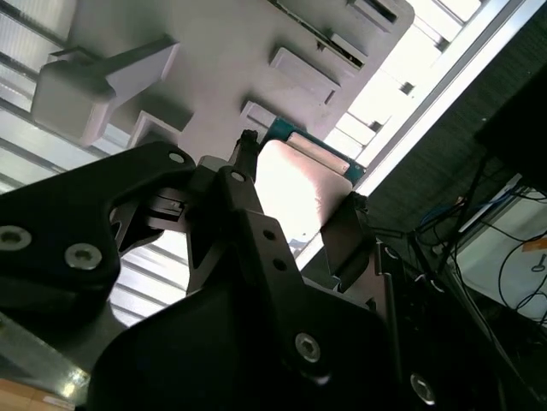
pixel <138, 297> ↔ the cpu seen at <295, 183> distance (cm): 35.6
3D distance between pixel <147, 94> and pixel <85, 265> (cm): 25.5
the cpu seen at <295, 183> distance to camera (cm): 14.1
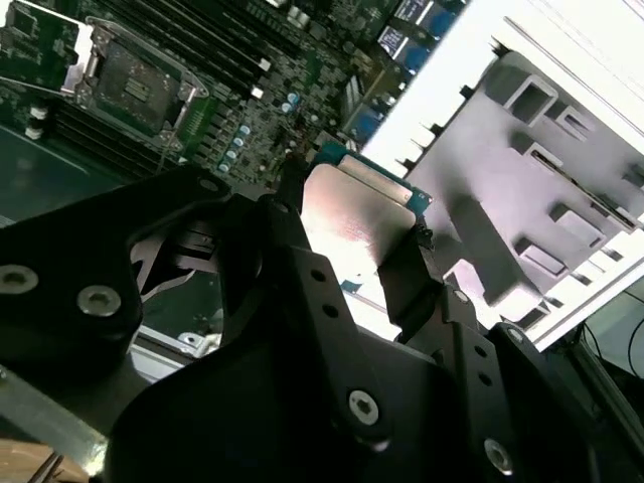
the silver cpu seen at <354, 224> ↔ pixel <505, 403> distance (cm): 7.9
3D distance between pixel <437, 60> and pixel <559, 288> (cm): 37.8
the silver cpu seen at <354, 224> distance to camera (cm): 14.4
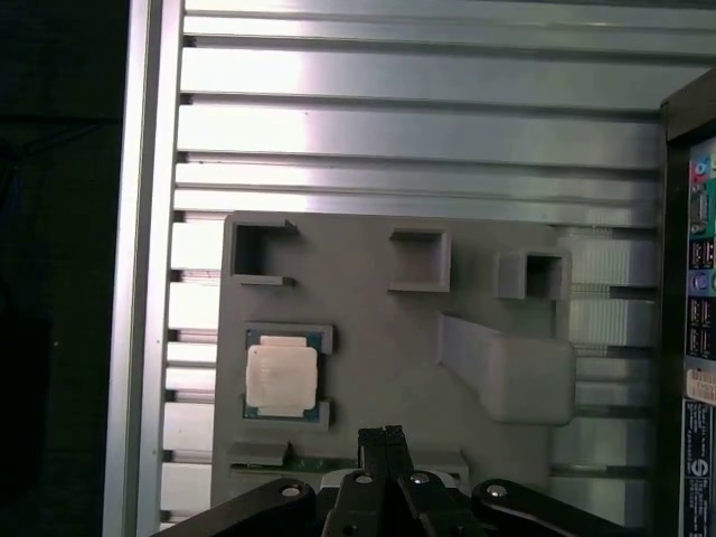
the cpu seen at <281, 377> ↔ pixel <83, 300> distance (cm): 109.1
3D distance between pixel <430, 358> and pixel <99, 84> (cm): 124.6
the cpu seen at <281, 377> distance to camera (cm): 27.2
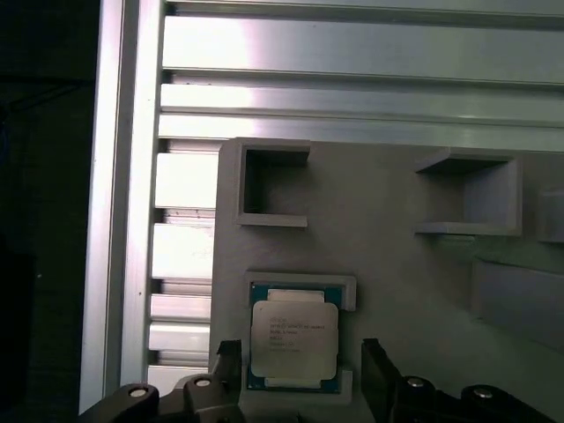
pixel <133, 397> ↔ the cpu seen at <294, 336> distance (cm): 8.8
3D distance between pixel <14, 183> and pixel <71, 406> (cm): 69.1
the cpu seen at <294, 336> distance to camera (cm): 17.3
